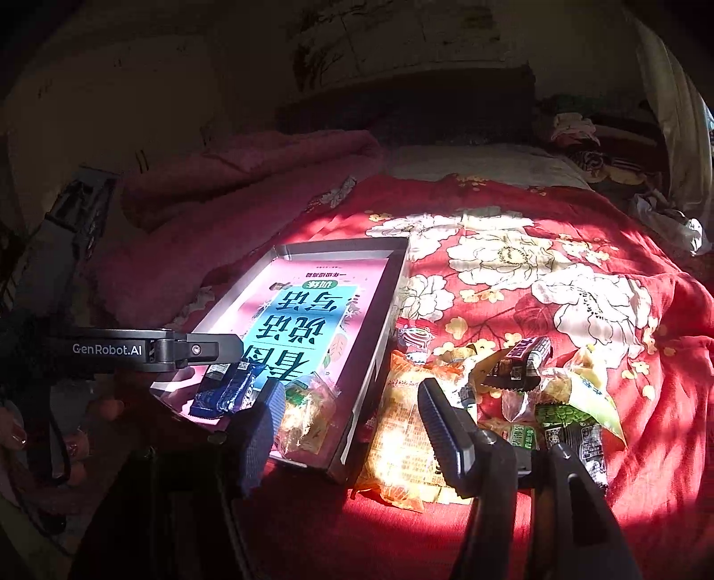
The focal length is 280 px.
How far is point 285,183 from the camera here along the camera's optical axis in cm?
66.6

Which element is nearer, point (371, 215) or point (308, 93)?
point (371, 215)

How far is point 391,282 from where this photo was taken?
0.316 meters

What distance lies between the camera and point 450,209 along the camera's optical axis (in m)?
0.457

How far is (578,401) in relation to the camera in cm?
11.3

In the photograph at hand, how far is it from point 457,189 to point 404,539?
62.3 cm

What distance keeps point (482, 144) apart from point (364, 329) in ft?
5.440

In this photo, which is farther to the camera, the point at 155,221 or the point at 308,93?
the point at 308,93

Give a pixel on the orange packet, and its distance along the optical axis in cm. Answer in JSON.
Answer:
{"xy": [402, 442], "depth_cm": 14.6}

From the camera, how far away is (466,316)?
235mm

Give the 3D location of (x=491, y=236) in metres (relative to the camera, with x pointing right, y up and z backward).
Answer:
(0.195, 0.107, -0.340)

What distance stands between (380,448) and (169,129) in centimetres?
272.3

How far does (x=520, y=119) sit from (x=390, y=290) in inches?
75.75

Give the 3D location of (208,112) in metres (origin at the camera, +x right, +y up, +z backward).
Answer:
(-1.392, 1.923, -1.836)

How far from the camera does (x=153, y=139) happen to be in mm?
1476

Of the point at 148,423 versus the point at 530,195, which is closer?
the point at 148,423

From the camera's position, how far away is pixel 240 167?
0.693 meters

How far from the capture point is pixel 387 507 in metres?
0.137
